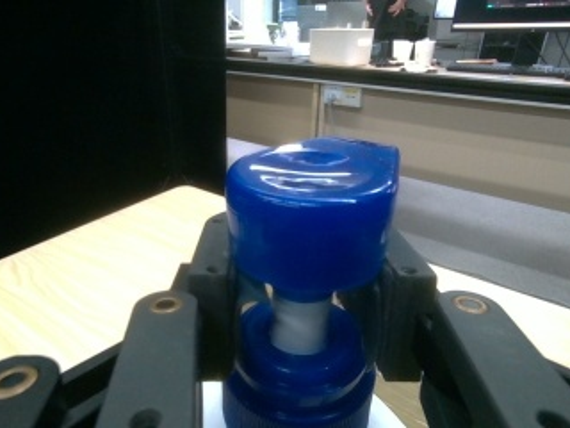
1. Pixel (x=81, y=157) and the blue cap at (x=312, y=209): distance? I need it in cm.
Just about 151.2 cm.
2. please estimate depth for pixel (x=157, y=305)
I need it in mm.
69 mm or so.
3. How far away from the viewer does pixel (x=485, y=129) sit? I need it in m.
Estimated at 1.454 m.
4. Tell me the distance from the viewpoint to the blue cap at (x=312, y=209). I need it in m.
Roughly 0.064 m.
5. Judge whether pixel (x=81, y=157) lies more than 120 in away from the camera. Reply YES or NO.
NO
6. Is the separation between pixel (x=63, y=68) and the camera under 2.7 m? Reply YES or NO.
YES
